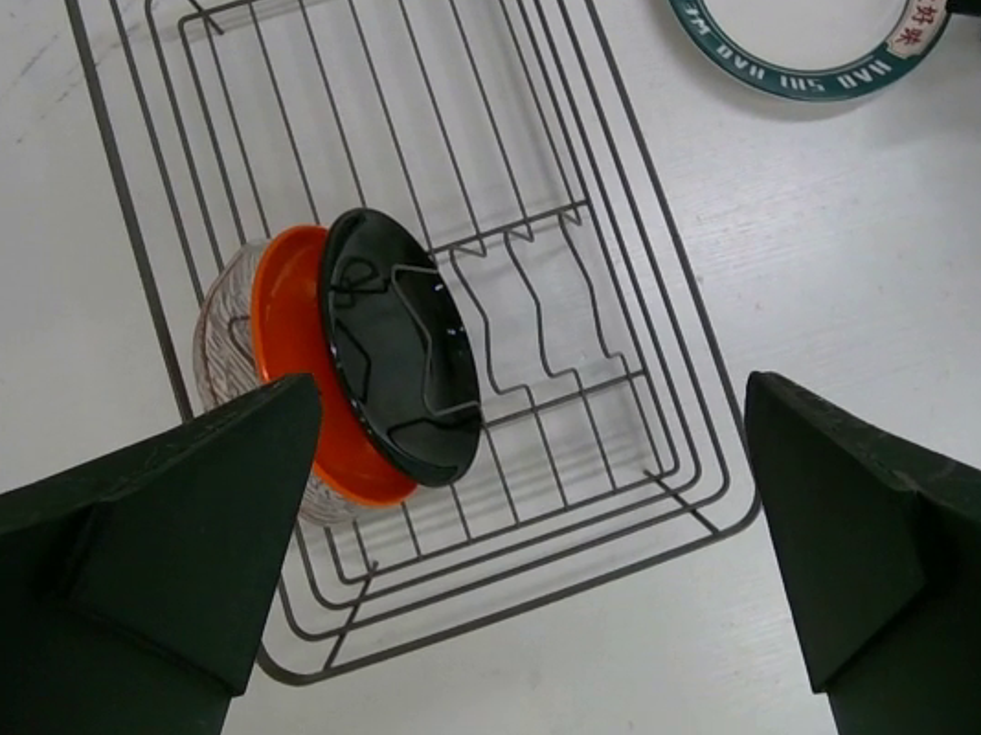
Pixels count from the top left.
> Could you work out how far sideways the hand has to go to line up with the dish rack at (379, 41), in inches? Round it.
4 inches to the left, more or less.
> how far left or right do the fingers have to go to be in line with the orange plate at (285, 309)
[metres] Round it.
About 0.12 metres to the left, I think.
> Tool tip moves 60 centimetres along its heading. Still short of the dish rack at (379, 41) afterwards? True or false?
false
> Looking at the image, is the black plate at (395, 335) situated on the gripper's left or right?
Going by the photo, left.
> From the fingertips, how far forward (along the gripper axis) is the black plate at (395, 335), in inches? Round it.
Roughly 5 inches.
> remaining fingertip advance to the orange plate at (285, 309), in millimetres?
The orange plate at (285, 309) is 126 millimetres ahead.
